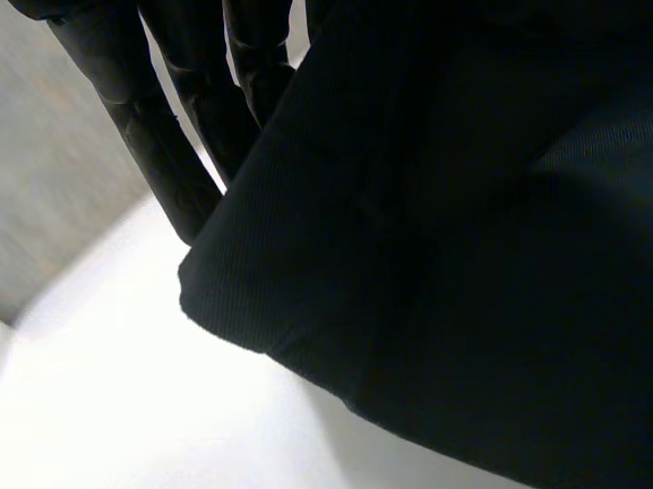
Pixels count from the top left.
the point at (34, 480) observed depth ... 13.8 inches
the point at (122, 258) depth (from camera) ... 19.9 inches
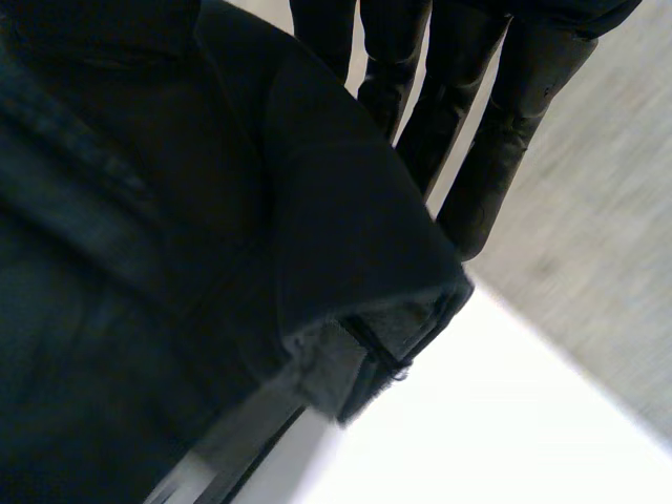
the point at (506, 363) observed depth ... 17.6 inches
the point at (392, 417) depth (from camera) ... 14.8 inches
